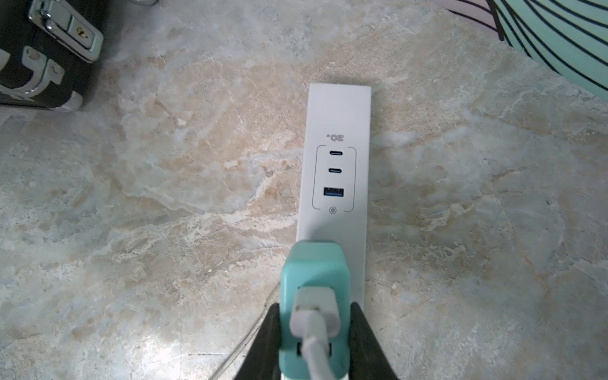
In this picture, how far from the camera is pixel [193, 36]?
198mm
In this picture, how far from the camera is pixel [411, 189]?
169mm
In this picture, how far from the camera is pixel [388, 190]?
169mm
In this picture, how far from the camera is pixel [460, 40]?
189mm
In this picture, how far from the camera is pixel [519, 67]?
183mm
In this picture, how far from the camera is pixel [129, 9]?
203mm
What's the range from the camera to pixel [474, 15]?
195mm
Tell me how far it is between pixel [519, 67] and pixel [411, 189].
143mm
